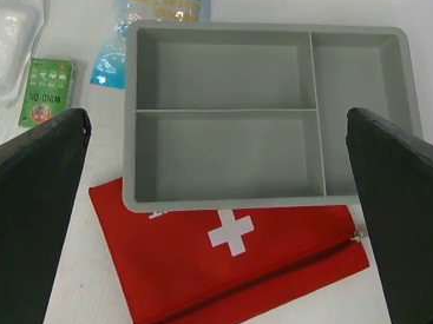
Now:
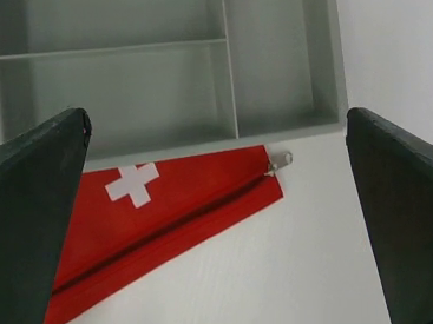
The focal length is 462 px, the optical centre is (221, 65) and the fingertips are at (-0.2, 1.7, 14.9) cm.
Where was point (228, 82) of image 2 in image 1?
[317, 145]
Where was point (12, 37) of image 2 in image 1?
[146, 99]
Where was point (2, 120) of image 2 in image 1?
[135, 162]
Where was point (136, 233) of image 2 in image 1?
[232, 280]
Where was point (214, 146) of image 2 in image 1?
[303, 201]
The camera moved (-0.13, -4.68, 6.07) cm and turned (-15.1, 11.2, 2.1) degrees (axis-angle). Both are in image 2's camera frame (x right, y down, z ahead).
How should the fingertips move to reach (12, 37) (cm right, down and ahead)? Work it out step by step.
Match in image 1: (146, 99)
Lens distortion: small
Corrected for the turn = (146, 99) rotated by (15.1, -11.2, -2.1) degrees = (46, -21)
Parallax in y = -21 - 37 = -58 px
Pixels from centre = -21 - 65 = -86 px
Depth = (focal length × move down - pixels from centre × move ahead) / parallax = (462 × (-4.68) - (-86) × 6.07) / (-58) = (-2162.16 - (-522.02)) / (-58) = -1640.14 / (-58) = 28.3 cm
Right of the camera = (x - centre x) × depth / focal length = (12 - 221) × 28.3 / 462 = -12.8 cm
Down from the camera = (y - centre y) × depth / focal length = (37 - 65) × 28.3 / 462 = -1.7 cm
From the fingertips = (right, down, depth) - fingertips = (-12.8, -1.7, 28.3) - (-0.2, 1.7, 14.9) = (-12.6, -3.4, 13.4) cm
Between the fingers? no
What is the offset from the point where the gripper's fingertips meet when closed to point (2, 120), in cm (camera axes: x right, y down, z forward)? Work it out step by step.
Match in image 1: (135, 162)
Lens distortion: small
Corrected for the turn = (135, 162) rotated by (15.1, -11.2, -2.1) degrees = (41, 45)
Parallax in y = 45 - 120 = -75 px
Pixels from centre = 45 - 65 = -20 px
Depth = (focal length × move down - pixels from centre × move ahead) / parallax = (462 × (-4.68) - (-20) × 6.07) / (-75) = (-2162.16 - (-121.4)) / (-75) = -2040.76 / (-75) = 27.2 cm
Right of the camera = (x - centre x) × depth / focal length = (2 - 221) × 27.2 / 462 = -12.9 cm
Down from the camera = (y - centre y) × depth / focal length = (120 - 65) × 27.2 / 462 = 3.2 cm
From the fingertips = (right, down, depth) - fingertips = (-12.9, 3.2, 27.2) - (-0.2, 1.7, 14.9) = (-12.7, 1.5, 12.3) cm
Between the fingers? no
